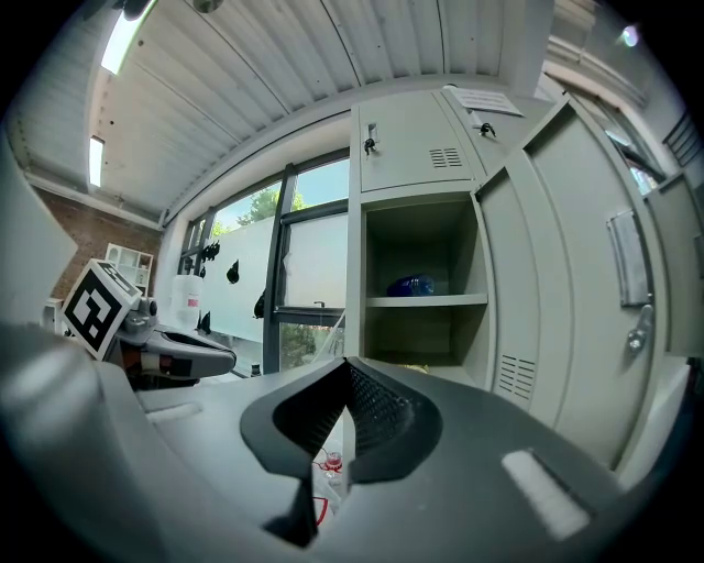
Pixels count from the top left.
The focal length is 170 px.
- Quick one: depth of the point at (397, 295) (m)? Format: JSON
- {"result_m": 0.49}
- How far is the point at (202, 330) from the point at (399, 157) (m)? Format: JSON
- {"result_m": 2.67}
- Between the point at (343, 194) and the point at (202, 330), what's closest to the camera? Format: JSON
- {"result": "point at (343, 194)"}
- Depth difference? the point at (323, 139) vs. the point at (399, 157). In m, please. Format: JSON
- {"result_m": 0.89}
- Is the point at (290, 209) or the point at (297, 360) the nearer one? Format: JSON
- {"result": "point at (297, 360)"}
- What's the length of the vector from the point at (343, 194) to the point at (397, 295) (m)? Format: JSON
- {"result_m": 1.10}
